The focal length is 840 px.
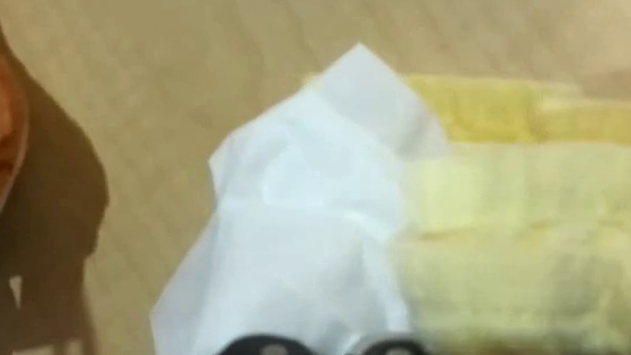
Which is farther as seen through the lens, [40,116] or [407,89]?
[40,116]

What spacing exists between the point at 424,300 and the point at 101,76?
0.132 metres

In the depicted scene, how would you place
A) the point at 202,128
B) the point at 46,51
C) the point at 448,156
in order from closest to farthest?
1. the point at 448,156
2. the point at 202,128
3. the point at 46,51

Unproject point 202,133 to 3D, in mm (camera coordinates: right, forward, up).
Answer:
(-28, 211, 11)

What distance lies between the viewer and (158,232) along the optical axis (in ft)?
0.731

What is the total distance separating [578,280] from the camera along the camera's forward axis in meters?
0.120

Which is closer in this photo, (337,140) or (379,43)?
(337,140)

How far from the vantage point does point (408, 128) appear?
14.8 cm

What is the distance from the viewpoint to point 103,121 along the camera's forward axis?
22.7 centimetres

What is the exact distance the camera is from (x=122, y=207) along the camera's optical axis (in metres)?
0.227

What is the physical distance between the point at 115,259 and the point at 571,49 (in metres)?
0.134

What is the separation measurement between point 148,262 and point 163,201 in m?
0.018

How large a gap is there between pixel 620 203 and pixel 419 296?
34 millimetres

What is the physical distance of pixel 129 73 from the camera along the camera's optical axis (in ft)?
0.722

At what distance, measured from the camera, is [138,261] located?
22.8 centimetres

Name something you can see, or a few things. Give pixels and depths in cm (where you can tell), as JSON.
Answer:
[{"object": "yellow towel", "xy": [530, 221]}, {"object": "white towel", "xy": [300, 211], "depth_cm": 15.1}]

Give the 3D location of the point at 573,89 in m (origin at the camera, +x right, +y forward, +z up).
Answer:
(0.050, 0.163, 0.017)

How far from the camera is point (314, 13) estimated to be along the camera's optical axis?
19.1cm
